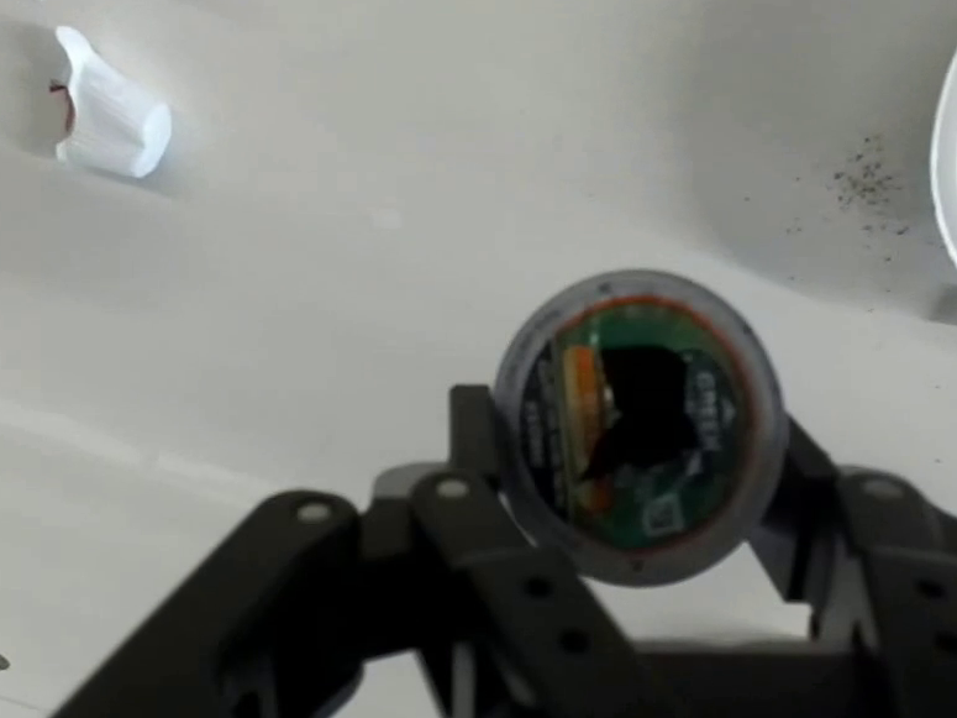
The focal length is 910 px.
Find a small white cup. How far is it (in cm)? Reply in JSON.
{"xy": [117, 111], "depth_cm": 29.6}
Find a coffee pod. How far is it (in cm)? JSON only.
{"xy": [640, 428], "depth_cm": 14.8}
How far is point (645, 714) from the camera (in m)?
0.076
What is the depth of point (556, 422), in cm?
15.1
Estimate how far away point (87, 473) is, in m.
0.406
